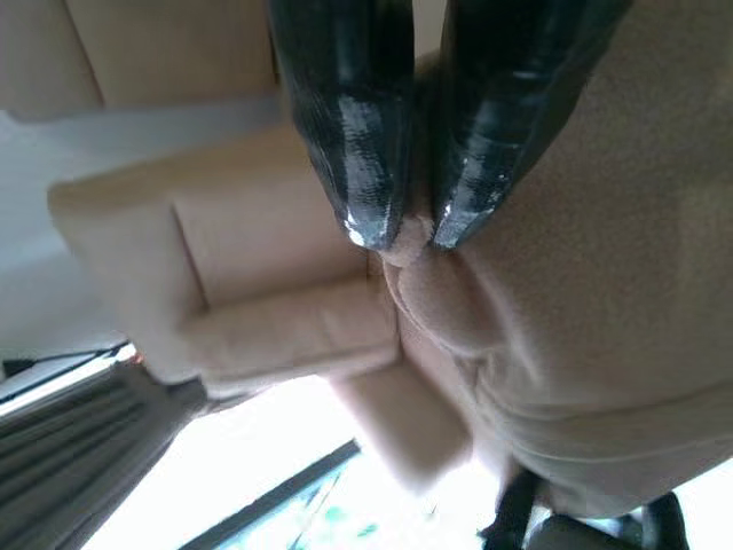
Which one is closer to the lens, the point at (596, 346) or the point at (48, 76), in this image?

The point at (596, 346)

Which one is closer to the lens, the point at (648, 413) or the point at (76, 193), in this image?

The point at (648, 413)

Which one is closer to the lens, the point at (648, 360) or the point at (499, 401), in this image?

The point at (648, 360)

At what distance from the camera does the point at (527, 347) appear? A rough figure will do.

Approximately 11 cm

